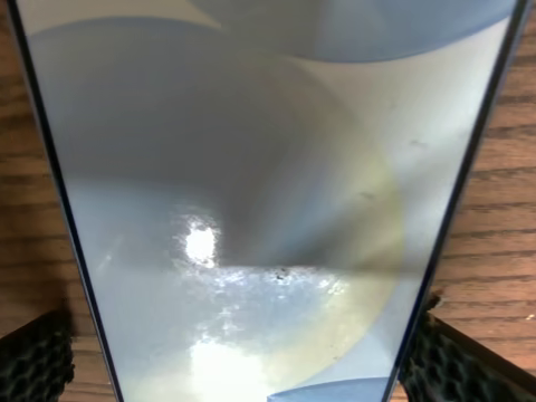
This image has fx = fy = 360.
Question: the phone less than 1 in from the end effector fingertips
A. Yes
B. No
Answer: B.

